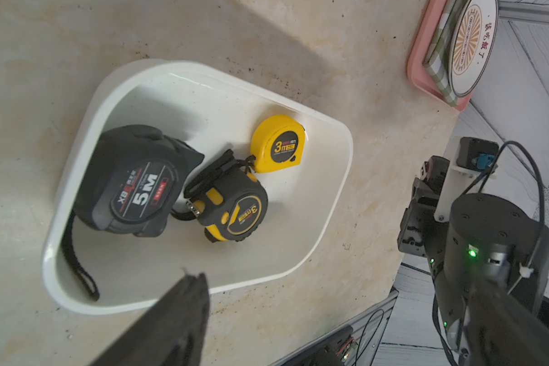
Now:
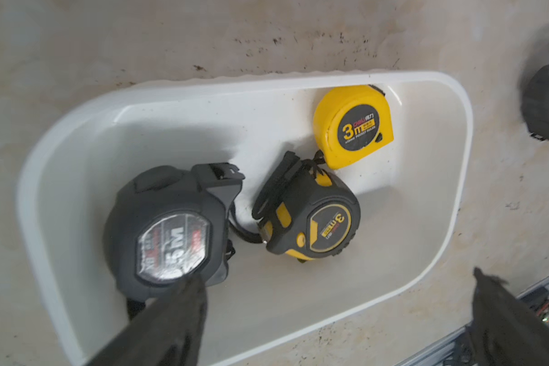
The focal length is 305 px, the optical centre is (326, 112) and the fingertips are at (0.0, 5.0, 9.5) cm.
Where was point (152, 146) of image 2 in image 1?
[138, 108]
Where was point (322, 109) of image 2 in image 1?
[265, 126]
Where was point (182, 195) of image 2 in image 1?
[166, 150]
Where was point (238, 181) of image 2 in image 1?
[200, 155]
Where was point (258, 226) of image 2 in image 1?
[187, 204]
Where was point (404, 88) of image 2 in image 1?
[316, 129]
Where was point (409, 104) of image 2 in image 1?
[314, 142]
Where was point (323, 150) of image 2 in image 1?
[257, 155]
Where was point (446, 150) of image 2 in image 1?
[331, 178]
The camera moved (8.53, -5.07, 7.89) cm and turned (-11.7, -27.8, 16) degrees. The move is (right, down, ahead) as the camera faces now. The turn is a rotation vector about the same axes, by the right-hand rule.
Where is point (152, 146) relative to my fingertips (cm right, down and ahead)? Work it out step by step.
Match in image 1: (138, 108)
Lens distortion: small
Without the rotation = (138, 108) rotated by (11.7, 27.8, -16) degrees = (300, 76)
Disparity in x = 300 - 152 = 148 px
Pixels from centre = 300 - 326 = -26 px
Depth = (focal length × move right - pixels from centre × move ahead) / disparity = (305 × 8.53 - (-26) × 7.89) / 148 = (2601.65 - (-205.14)) / 148 = 2806.79 / 148 = 19.0 cm
Right of the camera = (x - centre x) × depth / focal length = (152 - 326) × 19.0 / 305 = -10.8 cm
Down from the camera = (y - centre y) × depth / focal length = (146 - 112) × 19.0 / 305 = 2.1 cm
From the fingertips = (right, down, depth) - fingertips = (-10.8, 2.1, 19.0) - (0.0, 5.0, 9.5) = (-10.8, -2.9, 9.5) cm
Between the fingers? no
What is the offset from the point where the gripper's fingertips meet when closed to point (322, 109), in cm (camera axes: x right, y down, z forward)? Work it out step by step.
Match in image 1: (265, 126)
Lens distortion: small
Without the rotation = (265, 126) rotated by (11.7, 27.8, -16) degrees = (412, 58)
Disparity in x = 412 - 322 = 90 px
Pixels from centre = 412 - 326 = 86 px
Depth = (focal length × move right - pixels from centre × move ahead) / disparity = (305 × 8.53 - 86 × 7.89) / 90 = (2601.65 - 678.54) / 90 = 1923.11 / 90 = 21.4 cm
Right of the camera = (x - centre x) × depth / focal length = (322 - 326) × 21.4 / 305 = -0.3 cm
Down from the camera = (y - centre y) × depth / focal length = (109 - 112) × 21.4 / 305 = -0.2 cm
From the fingertips = (right, down, depth) - fingertips = (-0.3, -0.2, 21.4) - (0.0, 5.0, 9.5) = (-0.3, -5.2, 11.9) cm
Between the fingers? no
